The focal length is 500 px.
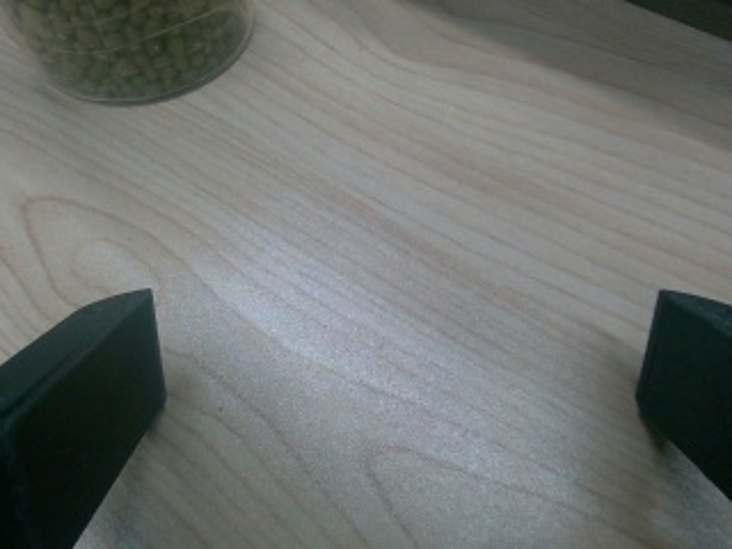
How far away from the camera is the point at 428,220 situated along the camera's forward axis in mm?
102

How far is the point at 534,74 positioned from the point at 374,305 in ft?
0.243

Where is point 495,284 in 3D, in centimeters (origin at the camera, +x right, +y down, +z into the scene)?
(2.5, 0.2, 9.5)

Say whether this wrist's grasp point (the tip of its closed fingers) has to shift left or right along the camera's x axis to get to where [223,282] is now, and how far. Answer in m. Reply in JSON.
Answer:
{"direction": "left", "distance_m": 0.034}

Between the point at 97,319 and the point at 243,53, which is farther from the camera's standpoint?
the point at 243,53

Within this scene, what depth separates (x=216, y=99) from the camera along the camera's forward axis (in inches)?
4.67

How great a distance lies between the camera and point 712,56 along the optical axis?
12.6 centimetres

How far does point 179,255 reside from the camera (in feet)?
0.323

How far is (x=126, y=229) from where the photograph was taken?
0.101 m

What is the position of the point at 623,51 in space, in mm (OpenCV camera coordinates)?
(65, -57, 127)

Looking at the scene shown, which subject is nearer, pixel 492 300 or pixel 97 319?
pixel 97 319

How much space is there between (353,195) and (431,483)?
58mm

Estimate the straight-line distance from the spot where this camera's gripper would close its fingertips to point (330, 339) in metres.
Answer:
0.026

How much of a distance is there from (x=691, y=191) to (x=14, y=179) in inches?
5.78

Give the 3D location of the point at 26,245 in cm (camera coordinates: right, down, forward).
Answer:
(-6.9, -0.6, 10.0)

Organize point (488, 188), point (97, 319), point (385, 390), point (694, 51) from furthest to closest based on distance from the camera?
point (694, 51)
point (488, 188)
point (385, 390)
point (97, 319)

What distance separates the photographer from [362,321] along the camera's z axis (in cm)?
9.2

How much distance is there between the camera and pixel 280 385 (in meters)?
0.086

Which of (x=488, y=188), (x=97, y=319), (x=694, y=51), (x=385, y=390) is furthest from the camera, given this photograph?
(x=694, y=51)

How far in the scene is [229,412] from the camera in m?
0.084

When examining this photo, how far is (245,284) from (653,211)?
0.084 m

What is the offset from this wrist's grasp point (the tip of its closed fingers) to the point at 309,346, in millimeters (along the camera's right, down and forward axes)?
(-17, 6, -23)

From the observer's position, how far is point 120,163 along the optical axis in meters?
0.109

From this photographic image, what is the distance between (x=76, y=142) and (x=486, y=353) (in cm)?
10.1

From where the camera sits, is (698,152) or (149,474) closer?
(149,474)

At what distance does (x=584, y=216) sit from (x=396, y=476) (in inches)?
2.53

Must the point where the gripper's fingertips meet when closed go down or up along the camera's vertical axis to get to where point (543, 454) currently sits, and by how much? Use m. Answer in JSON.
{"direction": "down", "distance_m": 0.023}
